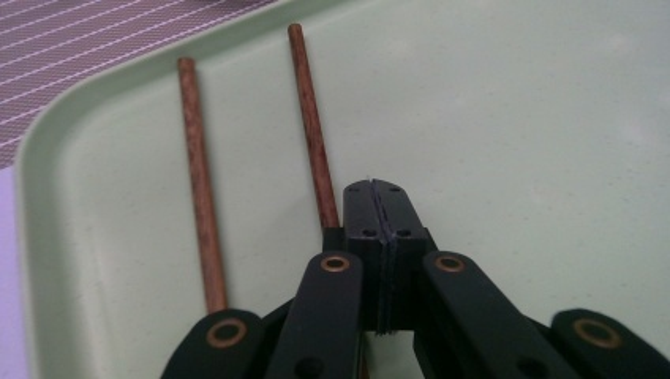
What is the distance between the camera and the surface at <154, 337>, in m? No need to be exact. Looks like 0.10 m.
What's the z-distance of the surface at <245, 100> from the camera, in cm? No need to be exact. About 14 cm.
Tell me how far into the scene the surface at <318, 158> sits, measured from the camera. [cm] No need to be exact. I'd say 13 cm.
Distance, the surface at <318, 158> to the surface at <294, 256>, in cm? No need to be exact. My estimate is 4 cm.
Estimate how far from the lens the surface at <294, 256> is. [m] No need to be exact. Estimated at 0.11 m.
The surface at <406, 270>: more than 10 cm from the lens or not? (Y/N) N
